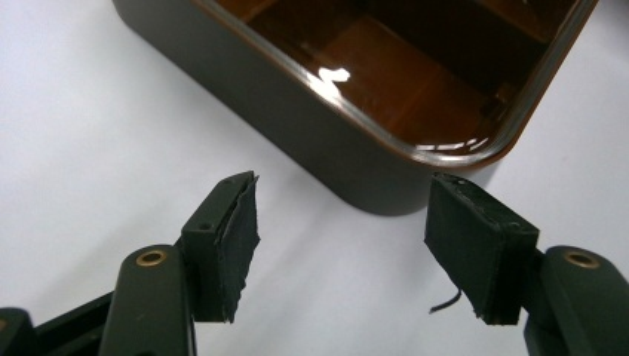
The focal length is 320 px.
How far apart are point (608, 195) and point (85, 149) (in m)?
0.32

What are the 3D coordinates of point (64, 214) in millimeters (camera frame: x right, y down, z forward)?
(-121, 17, 155)

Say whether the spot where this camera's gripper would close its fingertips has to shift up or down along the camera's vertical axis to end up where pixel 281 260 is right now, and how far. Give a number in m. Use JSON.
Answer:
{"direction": "down", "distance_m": 0.034}

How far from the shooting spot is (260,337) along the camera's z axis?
0.15 meters

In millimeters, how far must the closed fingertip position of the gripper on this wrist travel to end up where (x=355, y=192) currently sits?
53

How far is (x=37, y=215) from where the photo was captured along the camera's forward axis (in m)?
0.15

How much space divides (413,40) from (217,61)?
0.460 ft

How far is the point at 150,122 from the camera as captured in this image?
0.18 metres

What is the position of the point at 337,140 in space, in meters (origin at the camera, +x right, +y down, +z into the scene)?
(0.010, -0.017, 0.141)

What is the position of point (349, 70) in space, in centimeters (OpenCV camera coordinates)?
(2.3, -7.1, 21.3)

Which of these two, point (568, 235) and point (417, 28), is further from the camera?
point (417, 28)

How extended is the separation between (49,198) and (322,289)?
0.14m

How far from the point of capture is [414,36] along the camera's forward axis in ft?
0.73

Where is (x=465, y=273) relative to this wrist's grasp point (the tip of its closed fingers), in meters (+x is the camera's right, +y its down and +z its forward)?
(0.028, 0.016, -0.033)

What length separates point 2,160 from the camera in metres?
0.16

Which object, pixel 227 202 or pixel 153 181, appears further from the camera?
pixel 153 181

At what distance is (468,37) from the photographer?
7.87 inches

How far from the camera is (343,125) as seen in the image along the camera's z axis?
13.1 cm

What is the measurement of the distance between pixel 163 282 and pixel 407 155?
0.307 ft

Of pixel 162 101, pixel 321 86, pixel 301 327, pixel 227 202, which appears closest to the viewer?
pixel 227 202

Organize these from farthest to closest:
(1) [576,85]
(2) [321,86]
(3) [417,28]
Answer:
(1) [576,85], (3) [417,28], (2) [321,86]

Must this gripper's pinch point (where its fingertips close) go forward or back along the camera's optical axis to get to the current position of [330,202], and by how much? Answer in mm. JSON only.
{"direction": "forward", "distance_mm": 64}

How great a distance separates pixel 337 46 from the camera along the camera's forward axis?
21.9cm

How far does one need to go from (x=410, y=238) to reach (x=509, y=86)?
0.383 ft

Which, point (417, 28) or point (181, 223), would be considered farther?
point (417, 28)

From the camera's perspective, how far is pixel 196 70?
184mm

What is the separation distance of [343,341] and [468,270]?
0.09m
